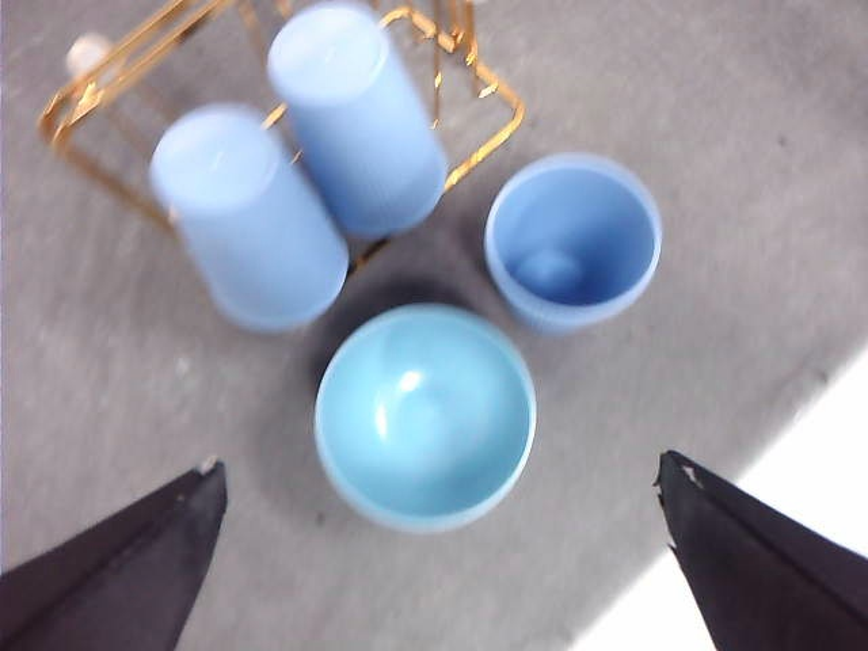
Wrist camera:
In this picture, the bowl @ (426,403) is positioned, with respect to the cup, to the left.
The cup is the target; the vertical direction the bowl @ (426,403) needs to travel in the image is up.
